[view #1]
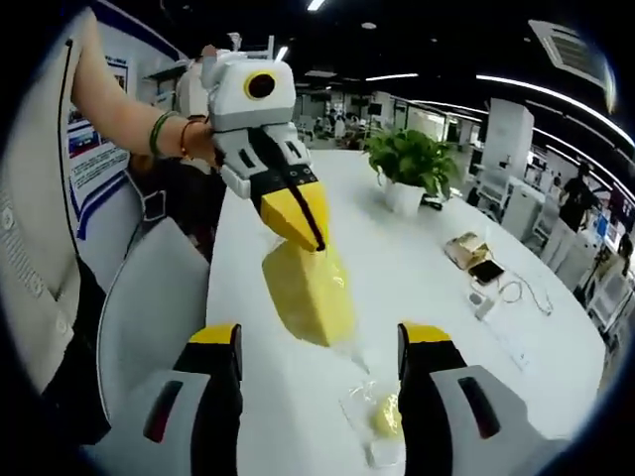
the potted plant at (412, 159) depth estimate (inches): 23.4
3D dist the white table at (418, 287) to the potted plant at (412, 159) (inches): 15.8
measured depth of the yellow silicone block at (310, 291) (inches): 5.8
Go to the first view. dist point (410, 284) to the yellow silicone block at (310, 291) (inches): 15.4
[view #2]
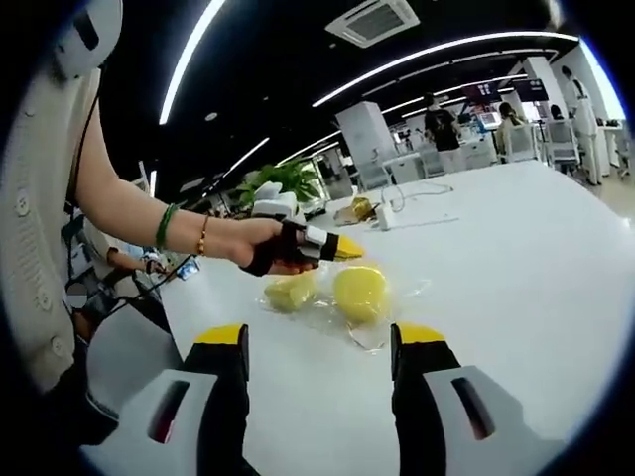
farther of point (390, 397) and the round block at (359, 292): round block at (359, 292)
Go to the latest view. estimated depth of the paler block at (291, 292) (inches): 14.0
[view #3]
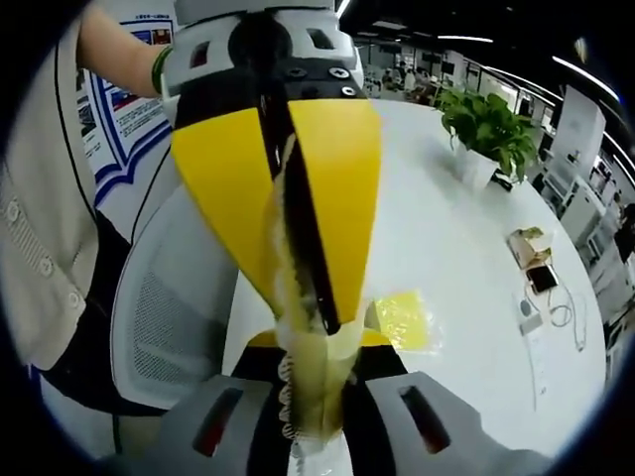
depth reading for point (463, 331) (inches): 10.6
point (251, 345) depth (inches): 3.1
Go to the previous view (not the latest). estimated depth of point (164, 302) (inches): 28.6
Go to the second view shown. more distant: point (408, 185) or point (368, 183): point (368, 183)
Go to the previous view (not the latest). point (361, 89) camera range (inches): 162.0
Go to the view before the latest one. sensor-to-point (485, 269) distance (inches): 9.4
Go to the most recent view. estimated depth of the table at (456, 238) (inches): 16.1
